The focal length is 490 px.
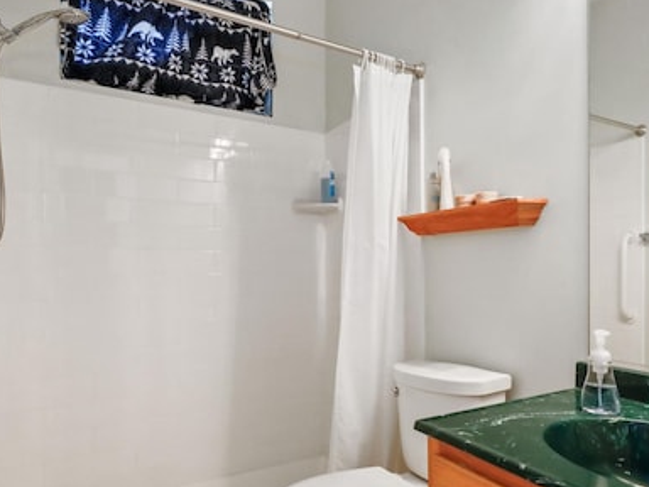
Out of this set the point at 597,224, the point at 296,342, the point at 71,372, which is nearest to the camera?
the point at 597,224

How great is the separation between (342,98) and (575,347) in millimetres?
1788

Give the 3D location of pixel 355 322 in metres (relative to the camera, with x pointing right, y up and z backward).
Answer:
(0.13, -0.30, -1.86)

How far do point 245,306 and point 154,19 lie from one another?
1445 mm

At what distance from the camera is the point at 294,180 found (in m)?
2.68

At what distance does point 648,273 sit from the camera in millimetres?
1103

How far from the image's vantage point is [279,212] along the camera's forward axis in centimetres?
263

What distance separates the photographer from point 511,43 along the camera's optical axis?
1.52 metres

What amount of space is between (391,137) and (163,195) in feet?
3.73

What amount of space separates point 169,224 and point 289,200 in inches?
23.7

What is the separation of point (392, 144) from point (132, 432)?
172cm

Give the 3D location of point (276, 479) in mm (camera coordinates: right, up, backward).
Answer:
(-231, -1203, -2502)

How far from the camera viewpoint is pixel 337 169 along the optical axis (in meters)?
2.62

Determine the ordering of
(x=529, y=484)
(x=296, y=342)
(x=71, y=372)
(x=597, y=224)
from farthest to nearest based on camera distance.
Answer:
1. (x=296, y=342)
2. (x=71, y=372)
3. (x=597, y=224)
4. (x=529, y=484)

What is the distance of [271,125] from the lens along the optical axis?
104 inches

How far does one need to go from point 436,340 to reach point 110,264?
1473 mm

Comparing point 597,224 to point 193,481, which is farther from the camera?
point 193,481

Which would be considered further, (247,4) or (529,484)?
(247,4)

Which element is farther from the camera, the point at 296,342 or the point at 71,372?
the point at 296,342

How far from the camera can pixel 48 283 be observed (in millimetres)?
2211

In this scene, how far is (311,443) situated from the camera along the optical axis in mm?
2631

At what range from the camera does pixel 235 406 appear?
2498mm

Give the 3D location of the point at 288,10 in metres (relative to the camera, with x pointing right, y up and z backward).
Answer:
(-0.18, 1.25, -2.74)
